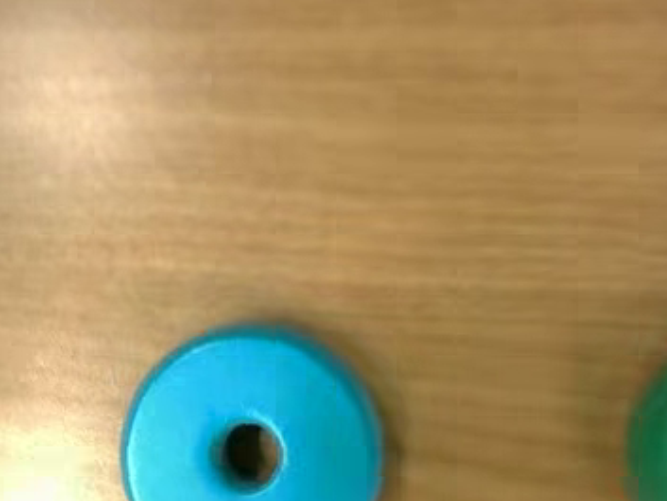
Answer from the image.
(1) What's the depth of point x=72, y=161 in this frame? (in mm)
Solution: approximately 199 mm
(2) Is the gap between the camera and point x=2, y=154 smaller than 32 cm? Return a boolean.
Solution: true
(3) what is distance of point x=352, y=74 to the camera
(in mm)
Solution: approximately 199 mm
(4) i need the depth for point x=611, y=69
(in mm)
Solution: approximately 196 mm
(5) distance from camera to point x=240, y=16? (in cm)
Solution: approximately 20.2 cm
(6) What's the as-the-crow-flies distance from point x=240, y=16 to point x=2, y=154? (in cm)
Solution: approximately 7.4 cm
